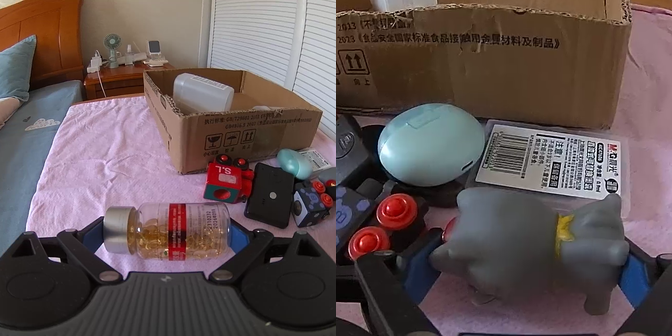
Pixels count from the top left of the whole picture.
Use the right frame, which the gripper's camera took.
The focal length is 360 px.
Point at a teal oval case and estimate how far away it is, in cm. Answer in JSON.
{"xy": [428, 147], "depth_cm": 17.2}
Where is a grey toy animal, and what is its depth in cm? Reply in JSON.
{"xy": [540, 238], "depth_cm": 12.0}
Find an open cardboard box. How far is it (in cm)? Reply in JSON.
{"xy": [463, 54], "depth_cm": 18.9}
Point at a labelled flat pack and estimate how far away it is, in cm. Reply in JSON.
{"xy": [554, 161], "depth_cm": 19.7}
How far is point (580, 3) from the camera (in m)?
0.341
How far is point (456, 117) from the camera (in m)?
0.190
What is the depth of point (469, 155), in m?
0.180
